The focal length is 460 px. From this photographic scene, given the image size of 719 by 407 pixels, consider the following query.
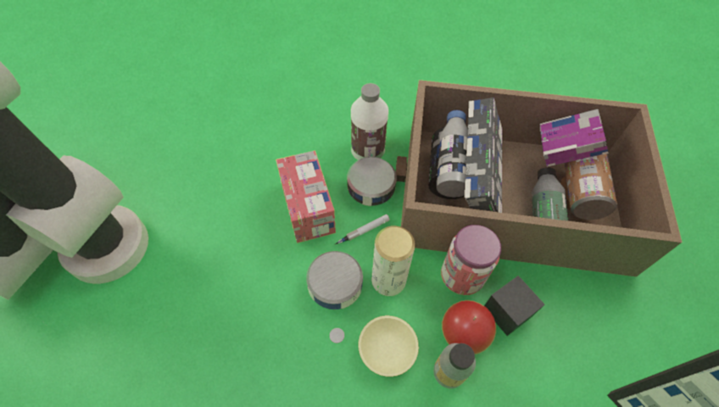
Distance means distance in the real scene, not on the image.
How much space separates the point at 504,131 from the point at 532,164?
3.03 inches

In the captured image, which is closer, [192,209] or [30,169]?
[30,169]

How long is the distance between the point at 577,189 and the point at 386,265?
0.347 metres

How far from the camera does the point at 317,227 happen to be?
73.7cm

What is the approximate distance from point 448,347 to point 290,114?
1.756 feet

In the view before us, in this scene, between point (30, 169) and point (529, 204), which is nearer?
point (30, 169)

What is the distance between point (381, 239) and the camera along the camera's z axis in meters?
0.615

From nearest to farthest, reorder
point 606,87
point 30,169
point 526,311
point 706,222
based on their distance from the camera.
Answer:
point 30,169 → point 526,311 → point 706,222 → point 606,87

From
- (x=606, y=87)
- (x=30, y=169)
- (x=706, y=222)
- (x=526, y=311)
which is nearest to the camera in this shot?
(x=30, y=169)

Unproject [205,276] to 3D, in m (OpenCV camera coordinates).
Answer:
(-0.242, 0.115, 0.727)

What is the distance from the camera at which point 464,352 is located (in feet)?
1.893

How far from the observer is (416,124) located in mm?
741

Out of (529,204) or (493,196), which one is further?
(529,204)

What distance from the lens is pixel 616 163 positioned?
82.3cm

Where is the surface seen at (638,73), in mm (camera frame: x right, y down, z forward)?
(591, -276, 982)

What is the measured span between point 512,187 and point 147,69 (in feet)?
2.541

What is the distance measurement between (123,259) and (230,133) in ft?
0.994

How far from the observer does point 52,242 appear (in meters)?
0.603

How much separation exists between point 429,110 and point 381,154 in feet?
0.382

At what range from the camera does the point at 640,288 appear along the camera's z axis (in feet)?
2.378

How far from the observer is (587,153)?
738 millimetres

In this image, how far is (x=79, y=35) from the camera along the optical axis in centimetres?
102.6

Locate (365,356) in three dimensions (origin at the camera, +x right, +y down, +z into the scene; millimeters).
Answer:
(9, 215, 650)
